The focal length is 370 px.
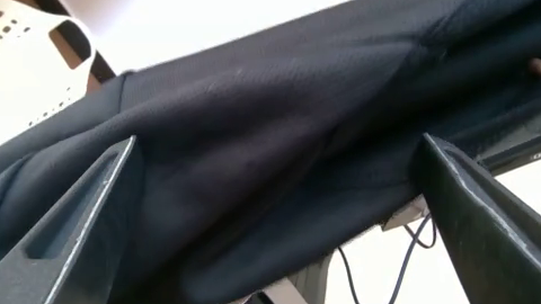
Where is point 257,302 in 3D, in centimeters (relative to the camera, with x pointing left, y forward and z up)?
(1.5, 42.0, -17.6)

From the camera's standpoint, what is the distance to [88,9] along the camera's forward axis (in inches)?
52.00

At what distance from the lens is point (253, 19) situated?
1251 mm

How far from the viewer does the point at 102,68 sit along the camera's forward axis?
1.430 m

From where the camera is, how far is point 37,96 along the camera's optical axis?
101.8 centimetres

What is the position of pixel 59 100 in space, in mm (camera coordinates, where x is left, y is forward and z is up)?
(607, 1019, 147)

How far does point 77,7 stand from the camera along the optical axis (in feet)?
4.335

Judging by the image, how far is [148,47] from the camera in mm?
1366

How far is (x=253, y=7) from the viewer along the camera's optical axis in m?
1.231

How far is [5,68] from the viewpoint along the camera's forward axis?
979 mm

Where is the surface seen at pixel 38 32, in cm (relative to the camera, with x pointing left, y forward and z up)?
(60.7, 93.0, 31.5)

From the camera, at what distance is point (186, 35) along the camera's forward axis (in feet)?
4.333
